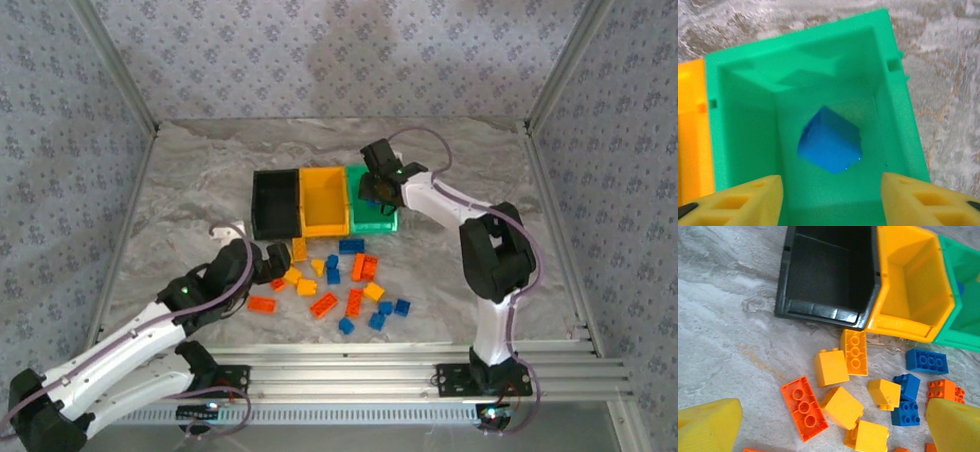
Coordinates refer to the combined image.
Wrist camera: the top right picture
Input: In gripper coordinates, how is the green bin at (744, 122) offset from the fingertips (centimeters)?
Output: 6.2cm to the left, 1.0cm up, 4.7cm forward
